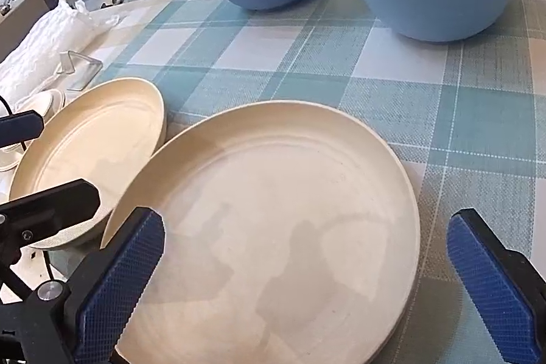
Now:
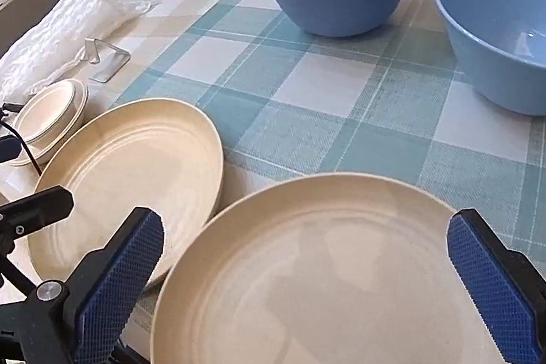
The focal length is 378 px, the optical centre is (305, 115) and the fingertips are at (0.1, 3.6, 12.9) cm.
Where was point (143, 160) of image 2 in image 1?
[104, 134]
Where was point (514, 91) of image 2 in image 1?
[424, 20]
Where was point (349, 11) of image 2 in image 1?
out of view
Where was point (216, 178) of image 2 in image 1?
[158, 134]
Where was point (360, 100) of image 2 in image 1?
[287, 55]
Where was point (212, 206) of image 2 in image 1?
[151, 152]
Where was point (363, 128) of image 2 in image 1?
[289, 77]
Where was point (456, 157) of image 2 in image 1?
[373, 88]
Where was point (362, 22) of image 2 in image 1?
out of view
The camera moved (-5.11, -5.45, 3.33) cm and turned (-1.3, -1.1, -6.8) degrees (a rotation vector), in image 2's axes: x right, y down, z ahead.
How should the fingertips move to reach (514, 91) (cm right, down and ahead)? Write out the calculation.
Match in image 1: (424, 20)
Lens distortion: too large to triangulate
Depth ≈ 24.2 cm
Right of the camera ≈ 15.1 cm
Down from the camera ≈ -1.7 cm
From the fingertips = (right, down, depth) - fingertips = (15.1, -1.7, 24.2) - (0.1, 3.6, 12.9) = (15.0, -5.3, 11.3) cm
Between the fingers? no
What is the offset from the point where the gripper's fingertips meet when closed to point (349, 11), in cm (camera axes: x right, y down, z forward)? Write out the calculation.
Match in image 1: out of view, so can't triangulate
Depth ≈ 33.8 cm
Right of the camera ≈ 4.1 cm
Down from the camera ≈ -9.6 cm
From the fingertips = (right, down, depth) - fingertips = (4.1, -9.6, 33.8) - (0.1, 3.6, 12.9) = (4.0, -13.2, 20.9) cm
Between the fingers? no
